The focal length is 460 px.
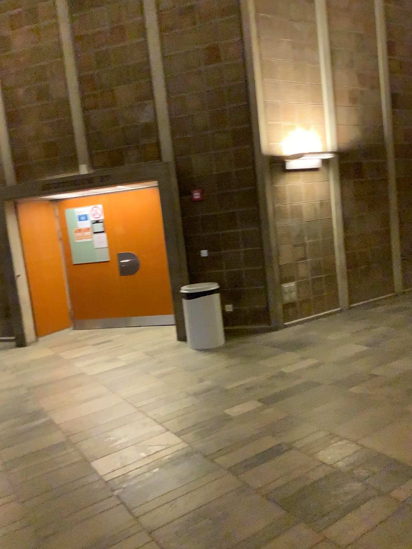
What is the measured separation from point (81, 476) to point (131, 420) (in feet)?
2.48

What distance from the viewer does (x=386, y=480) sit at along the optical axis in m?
2.39

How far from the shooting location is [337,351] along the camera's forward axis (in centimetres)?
457

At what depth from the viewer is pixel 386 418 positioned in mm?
3061

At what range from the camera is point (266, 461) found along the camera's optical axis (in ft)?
8.93

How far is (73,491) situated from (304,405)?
1.72 metres

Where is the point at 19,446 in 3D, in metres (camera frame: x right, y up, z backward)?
(-1.35, -1.29, -3.31)

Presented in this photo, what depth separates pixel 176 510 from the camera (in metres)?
2.36

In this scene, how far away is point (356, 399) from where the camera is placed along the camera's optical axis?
342 centimetres

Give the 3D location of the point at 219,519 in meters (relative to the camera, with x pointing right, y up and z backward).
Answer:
(0.07, -1.24, -2.25)

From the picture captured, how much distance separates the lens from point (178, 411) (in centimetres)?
358

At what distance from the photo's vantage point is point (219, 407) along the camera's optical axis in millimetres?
3574

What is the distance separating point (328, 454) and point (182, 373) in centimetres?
206

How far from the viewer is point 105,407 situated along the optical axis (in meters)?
3.84

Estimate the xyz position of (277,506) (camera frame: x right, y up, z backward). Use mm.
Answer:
(362, -1199, -2299)
